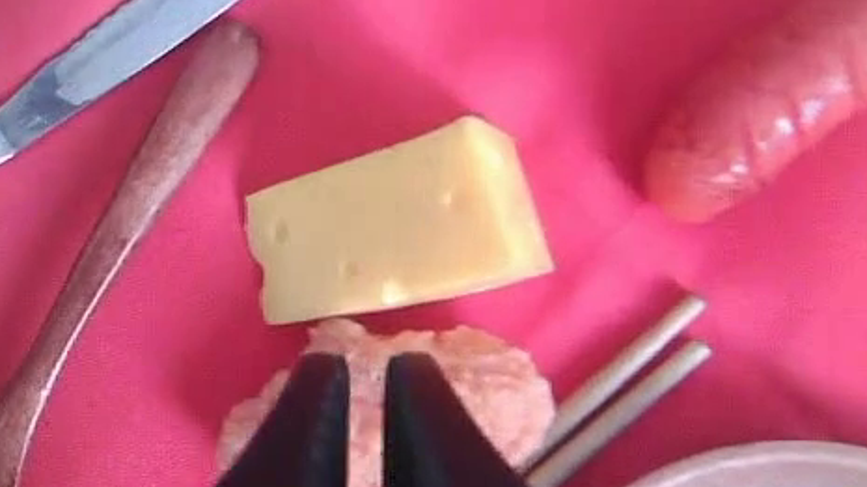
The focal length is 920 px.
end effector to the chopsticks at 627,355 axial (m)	0.087
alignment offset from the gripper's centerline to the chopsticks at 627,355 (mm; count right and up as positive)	+62, -45
